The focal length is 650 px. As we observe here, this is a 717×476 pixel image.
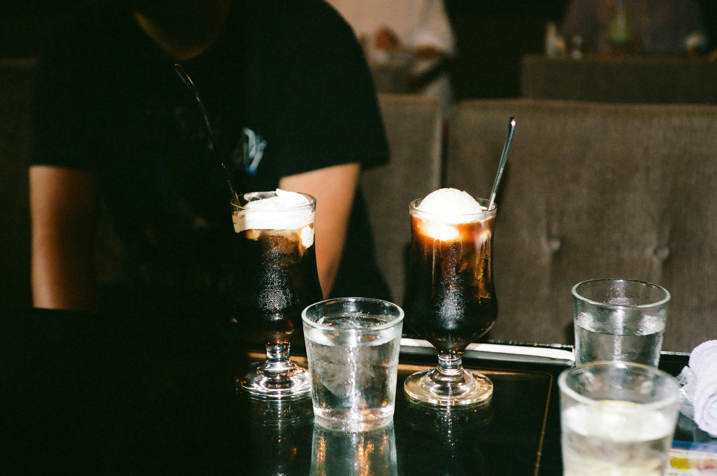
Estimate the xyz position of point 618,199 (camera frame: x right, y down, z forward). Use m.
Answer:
(0.50, -0.07, 1.25)

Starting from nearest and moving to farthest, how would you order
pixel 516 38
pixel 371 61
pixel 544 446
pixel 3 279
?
pixel 544 446 → pixel 3 279 → pixel 371 61 → pixel 516 38

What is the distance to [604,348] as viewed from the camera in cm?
64

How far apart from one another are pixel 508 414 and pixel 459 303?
0.38 feet

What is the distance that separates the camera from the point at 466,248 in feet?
2.14

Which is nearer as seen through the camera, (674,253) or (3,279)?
(674,253)

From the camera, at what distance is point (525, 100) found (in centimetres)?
132

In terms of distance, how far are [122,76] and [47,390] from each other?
2.48 ft

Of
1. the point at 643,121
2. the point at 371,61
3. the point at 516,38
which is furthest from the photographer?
the point at 516,38

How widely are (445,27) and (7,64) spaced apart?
8.73ft

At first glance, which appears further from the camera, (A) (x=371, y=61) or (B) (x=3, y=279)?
(A) (x=371, y=61)

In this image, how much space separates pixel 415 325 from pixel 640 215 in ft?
2.49

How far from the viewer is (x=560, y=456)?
0.53 m

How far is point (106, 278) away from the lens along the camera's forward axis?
5.29ft

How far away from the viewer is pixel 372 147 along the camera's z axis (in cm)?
120

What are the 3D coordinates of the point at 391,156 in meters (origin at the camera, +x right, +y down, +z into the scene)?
(0.07, -0.18, 1.42)

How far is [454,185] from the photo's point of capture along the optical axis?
1354mm

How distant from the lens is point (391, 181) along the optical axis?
143 cm

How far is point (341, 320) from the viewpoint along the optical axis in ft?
2.08

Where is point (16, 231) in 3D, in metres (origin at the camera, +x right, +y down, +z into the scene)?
(-0.90, -0.02, 1.71)

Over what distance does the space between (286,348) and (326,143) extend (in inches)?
21.2

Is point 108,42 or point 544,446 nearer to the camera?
point 544,446

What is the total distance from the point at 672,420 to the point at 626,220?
878 millimetres
